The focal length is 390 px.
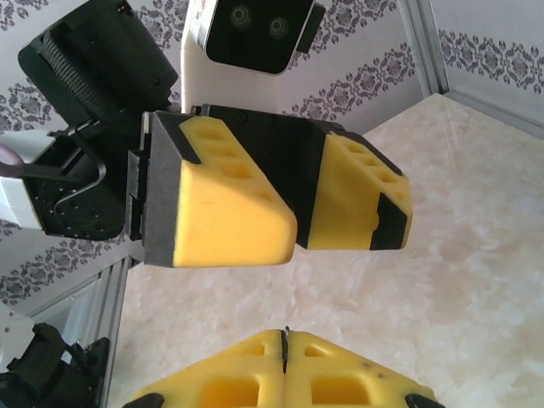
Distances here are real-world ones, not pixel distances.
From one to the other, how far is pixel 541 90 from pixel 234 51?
1.763 feet

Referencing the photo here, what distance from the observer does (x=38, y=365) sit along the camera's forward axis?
1.596 feet

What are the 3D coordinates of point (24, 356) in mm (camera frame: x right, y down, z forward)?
(-305, 189, 478)

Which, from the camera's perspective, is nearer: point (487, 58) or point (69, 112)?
point (69, 112)

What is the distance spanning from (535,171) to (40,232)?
33.20 inches

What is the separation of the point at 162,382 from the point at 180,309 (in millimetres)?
573

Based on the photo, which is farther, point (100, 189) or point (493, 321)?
point (493, 321)

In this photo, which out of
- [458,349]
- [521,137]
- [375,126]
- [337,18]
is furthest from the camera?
[375,126]

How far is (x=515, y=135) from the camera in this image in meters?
0.544

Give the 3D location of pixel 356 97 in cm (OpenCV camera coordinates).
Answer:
(16.9, -21.2, 75.9)

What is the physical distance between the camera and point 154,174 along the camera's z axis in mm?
136

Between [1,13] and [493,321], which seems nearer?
[493,321]

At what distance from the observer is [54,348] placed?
0.511 meters

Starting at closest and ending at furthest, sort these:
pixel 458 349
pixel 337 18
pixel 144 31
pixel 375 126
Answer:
pixel 144 31
pixel 458 349
pixel 337 18
pixel 375 126

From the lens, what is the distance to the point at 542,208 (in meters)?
0.434

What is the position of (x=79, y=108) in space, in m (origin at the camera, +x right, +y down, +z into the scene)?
(-0.111, -0.055, 0.225)

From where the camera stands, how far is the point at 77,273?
818 mm

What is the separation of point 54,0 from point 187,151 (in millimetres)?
621

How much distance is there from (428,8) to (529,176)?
14.63 inches

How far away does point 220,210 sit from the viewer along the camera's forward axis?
0.370 feet

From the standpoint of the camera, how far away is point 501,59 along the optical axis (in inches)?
22.33

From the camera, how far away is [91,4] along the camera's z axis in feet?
0.643

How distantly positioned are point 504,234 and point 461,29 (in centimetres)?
37.8
